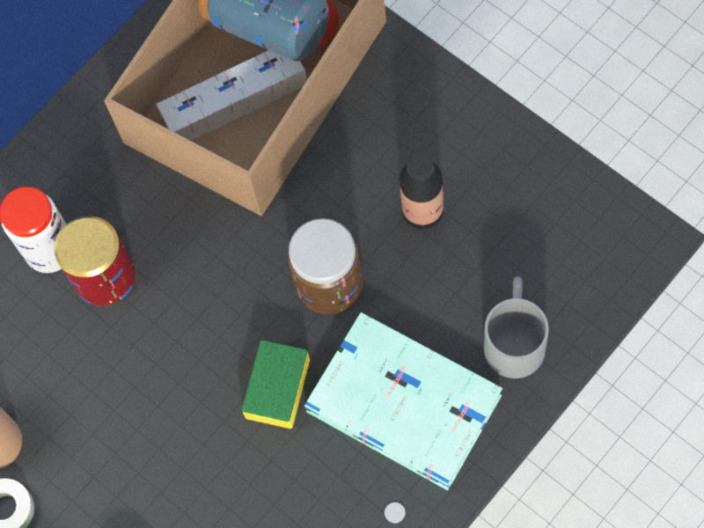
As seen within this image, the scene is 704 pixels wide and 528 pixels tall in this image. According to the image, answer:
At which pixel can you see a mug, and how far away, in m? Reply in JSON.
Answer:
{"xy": [516, 335], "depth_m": 1.924}

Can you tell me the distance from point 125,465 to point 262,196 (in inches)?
13.85

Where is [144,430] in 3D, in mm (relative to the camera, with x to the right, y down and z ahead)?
(-239, 192, 1916)

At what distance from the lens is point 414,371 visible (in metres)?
1.889

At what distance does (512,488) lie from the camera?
2574 millimetres

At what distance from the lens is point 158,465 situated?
6.236 feet

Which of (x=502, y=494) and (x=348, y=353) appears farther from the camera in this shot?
(x=502, y=494)

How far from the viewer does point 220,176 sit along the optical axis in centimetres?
194.6

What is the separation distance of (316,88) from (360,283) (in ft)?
0.775

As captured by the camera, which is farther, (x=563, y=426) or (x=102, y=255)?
(x=563, y=426)

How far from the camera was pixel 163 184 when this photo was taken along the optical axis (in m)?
2.022

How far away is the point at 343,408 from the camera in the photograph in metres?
1.880

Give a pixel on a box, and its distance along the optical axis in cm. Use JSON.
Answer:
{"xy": [231, 94], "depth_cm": 200.6}

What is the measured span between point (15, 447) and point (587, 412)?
1037 mm

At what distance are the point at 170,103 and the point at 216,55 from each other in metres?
0.108

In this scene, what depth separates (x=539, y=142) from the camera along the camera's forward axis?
79.14 inches

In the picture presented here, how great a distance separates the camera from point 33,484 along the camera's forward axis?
1902 millimetres

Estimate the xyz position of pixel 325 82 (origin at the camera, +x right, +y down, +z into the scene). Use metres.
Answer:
(-0.032, -0.216, 1.971)

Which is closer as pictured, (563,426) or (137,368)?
(137,368)
